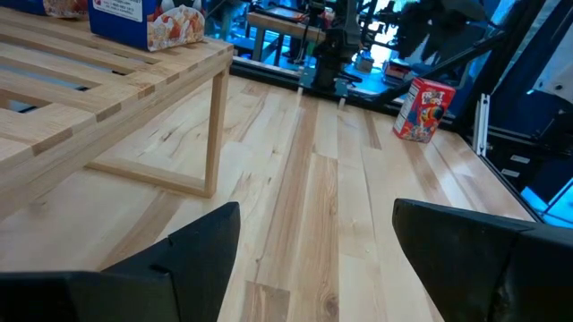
Q: Could you estimate how far point (461, 257) is from the camera? In metres, please. Round it.
A: 0.07 m
Q: Q: distance between point (37, 115) and point (59, 225)? In metres, please. Round it.
A: 0.21 m
Q: What's the distance to point (35, 175) from the camera position? In metres, please. Round it.
A: 0.09 m
